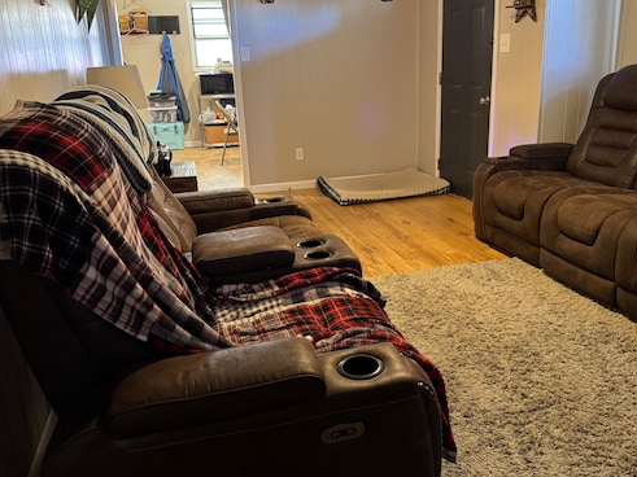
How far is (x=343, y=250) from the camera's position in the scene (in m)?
2.00

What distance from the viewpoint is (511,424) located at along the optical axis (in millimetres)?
1857

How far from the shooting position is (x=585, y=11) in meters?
3.62

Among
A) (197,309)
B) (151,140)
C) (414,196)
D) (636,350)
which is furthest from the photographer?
(414,196)

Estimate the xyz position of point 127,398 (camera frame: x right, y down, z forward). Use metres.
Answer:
(-0.35, 0.30, 1.07)

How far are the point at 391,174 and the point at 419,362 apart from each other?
4.33 m

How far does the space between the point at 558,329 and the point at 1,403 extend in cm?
211

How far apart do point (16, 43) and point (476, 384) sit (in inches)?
77.3

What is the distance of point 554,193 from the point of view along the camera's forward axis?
300 cm

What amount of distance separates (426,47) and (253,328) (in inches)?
172

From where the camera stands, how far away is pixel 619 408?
1902 mm

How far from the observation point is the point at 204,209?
2669 millimetres

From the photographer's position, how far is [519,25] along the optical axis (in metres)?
3.83

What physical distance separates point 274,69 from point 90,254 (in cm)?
433

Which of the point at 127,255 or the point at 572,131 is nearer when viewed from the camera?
the point at 127,255

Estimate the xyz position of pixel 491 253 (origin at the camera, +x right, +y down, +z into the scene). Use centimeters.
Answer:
(110, 9, 353)

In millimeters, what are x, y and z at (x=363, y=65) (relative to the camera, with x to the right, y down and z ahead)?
(434, -1649, 5326)

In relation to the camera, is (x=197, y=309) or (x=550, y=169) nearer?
(x=197, y=309)

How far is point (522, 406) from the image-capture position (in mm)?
1948

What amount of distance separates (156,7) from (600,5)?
21.2 feet

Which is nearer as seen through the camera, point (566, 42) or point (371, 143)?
point (566, 42)

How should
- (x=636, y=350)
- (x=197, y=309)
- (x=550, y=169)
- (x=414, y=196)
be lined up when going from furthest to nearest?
1. (x=414, y=196)
2. (x=550, y=169)
3. (x=636, y=350)
4. (x=197, y=309)

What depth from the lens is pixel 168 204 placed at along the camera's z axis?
7.78 feet
